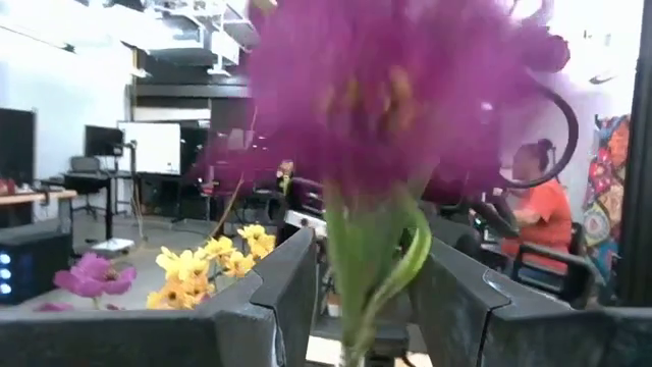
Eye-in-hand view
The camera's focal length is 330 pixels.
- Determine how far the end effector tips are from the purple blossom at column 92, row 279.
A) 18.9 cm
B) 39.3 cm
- A
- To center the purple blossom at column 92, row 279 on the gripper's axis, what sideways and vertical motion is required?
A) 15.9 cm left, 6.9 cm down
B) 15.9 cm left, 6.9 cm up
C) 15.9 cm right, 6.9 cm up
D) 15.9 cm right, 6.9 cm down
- A
